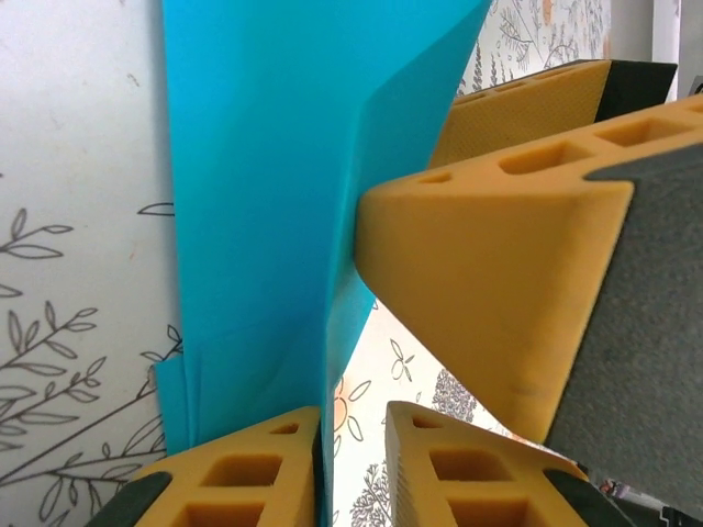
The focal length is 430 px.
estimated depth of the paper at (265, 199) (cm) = 8
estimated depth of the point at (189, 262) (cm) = 8
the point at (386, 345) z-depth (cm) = 13
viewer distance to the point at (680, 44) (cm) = 49
